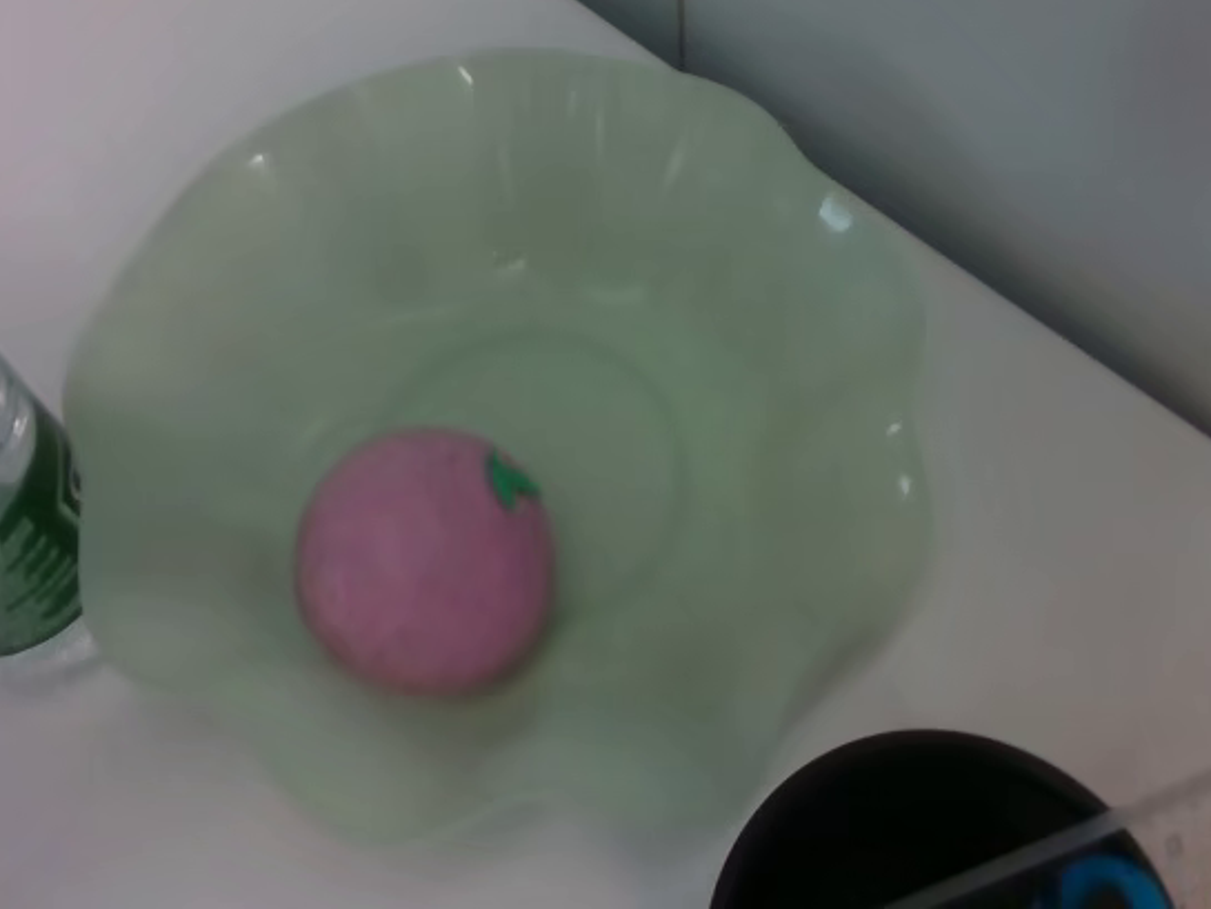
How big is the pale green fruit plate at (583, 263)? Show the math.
Actual span ≈ 20.7 cm
Edges: (80, 461), (910, 424)
Span in pixels = sqrt((910 - 80)^2 + (461 - 424)^2) = 831 px
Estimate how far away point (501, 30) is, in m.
0.46
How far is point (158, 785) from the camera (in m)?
0.35
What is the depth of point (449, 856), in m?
0.34
